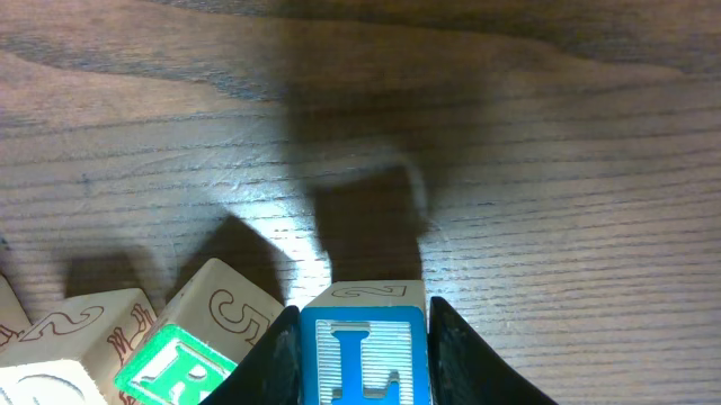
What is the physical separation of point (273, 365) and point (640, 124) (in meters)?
0.109

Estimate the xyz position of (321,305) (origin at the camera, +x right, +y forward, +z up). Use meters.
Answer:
(-0.008, 0.087, -0.025)

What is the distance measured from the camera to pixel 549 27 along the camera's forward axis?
0.089 m

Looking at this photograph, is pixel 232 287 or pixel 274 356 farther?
pixel 232 287

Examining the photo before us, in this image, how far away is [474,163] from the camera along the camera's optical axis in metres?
0.102

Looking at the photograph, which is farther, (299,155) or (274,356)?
(299,155)

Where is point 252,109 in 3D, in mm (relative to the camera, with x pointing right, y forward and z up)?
(-28, 98, 24)

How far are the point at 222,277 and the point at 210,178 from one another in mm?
30

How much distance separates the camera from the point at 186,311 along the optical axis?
0.094 meters

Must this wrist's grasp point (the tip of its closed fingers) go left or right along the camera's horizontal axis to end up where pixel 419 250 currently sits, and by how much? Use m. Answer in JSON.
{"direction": "right", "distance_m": 0.020}

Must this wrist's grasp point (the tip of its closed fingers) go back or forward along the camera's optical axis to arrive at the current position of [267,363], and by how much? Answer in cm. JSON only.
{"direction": "back", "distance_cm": 2.8}

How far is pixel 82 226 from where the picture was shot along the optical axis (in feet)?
0.367

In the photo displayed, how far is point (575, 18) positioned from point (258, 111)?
0.083 metres

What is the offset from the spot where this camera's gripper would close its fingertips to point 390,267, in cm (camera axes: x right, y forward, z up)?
(1.1, 2.1, 1.4)

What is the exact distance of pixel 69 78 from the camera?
0.095 meters

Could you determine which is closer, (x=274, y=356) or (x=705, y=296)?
(x=274, y=356)

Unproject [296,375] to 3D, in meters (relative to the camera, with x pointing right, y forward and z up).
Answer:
(-0.014, 0.084, -0.040)

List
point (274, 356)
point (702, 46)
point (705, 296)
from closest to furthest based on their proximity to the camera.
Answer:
point (274, 356) < point (702, 46) < point (705, 296)

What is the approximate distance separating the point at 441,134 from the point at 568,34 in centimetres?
3.9

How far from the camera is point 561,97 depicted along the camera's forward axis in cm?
9.5

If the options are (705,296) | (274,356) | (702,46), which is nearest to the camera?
(274,356)

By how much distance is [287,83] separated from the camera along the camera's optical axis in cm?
9.5

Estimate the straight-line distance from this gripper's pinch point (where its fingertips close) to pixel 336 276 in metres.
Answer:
0.026

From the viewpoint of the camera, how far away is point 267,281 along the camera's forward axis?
0.119 metres

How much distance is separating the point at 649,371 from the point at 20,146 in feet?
0.713

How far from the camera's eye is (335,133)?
100 millimetres

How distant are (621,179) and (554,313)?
0.048m
